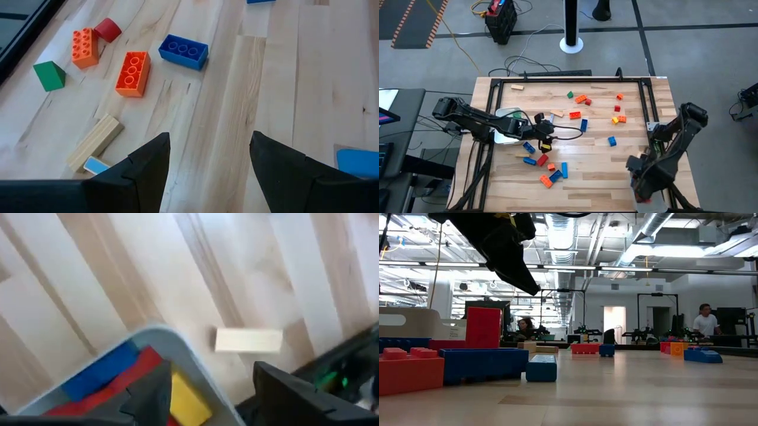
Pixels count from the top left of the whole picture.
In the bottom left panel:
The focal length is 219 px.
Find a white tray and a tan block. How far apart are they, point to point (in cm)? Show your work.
White tray: pixel (197, 365), depth ~ 24.2 cm
Tan block: pixel (248, 339), depth ~ 23.6 cm
Difference in the image plane ~ 6.2 cm
Depth difference = 24.2 - 23.6 = 0.6 cm
Total distance = sqrt(difference in the image plane**2 + depth difference**2) = sqrt(6.2**2 + 0.6**2) = 6.2 cm
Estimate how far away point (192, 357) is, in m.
0.24
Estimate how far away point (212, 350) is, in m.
0.24
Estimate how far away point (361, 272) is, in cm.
25.6
